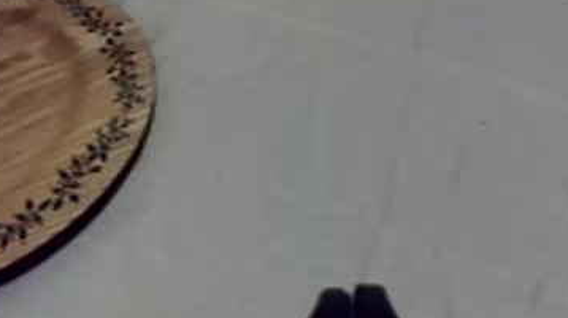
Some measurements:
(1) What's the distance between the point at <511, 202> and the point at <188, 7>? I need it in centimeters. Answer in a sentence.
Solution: The segment joining the point at <511, 202> and the point at <188, 7> has a length of 27.9 centimeters.
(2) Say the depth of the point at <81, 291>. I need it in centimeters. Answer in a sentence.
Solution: The distance between the lens and the point at <81, 291> is 28.7 centimeters.
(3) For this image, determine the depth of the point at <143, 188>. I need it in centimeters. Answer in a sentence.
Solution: Along the camera's viewing axis, the point at <143, 188> is 33.9 centimeters out.
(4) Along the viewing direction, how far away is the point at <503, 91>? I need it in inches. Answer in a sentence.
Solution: The point at <503, 91> appears at a camera distance of 17.4 inches.
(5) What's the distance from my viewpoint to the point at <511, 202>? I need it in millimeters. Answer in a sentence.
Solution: Along the camera's viewing axis, the point at <511, 202> is 363 millimeters out.
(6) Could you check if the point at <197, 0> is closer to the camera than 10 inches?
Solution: Nope.
